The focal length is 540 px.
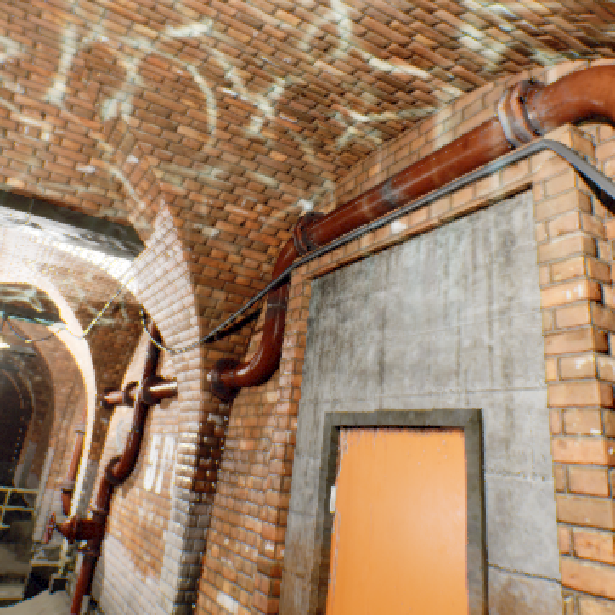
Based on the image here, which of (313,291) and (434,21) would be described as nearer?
(434,21)

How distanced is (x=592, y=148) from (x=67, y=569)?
9.38m

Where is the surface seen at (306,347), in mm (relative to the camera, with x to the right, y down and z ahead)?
(-19, 256, 4029)

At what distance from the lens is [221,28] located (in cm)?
283

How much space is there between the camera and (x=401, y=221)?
3.20 metres

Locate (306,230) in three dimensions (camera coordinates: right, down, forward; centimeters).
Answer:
(-2, -62, 413)

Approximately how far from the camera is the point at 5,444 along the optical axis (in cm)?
2138

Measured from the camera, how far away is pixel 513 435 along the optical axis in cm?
239

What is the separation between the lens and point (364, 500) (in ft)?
10.4

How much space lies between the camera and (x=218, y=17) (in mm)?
2758

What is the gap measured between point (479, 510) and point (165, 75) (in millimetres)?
2948

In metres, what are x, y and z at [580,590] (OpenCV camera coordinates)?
(0.88, 0.89, 1.98)

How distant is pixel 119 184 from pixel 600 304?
3.69 m

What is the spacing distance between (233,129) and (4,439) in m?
21.8

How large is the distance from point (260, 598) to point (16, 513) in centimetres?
1465

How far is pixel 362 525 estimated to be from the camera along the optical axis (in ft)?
10.3

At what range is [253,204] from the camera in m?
4.42

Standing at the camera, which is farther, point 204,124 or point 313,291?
point 313,291

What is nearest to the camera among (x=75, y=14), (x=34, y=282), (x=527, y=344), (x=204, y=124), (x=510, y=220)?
(x=527, y=344)

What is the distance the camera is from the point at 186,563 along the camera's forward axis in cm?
489

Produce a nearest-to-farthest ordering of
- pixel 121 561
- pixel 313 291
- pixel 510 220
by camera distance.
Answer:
pixel 510 220 → pixel 313 291 → pixel 121 561

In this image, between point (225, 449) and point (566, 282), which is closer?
point (566, 282)

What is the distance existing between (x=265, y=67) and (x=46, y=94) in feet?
5.25
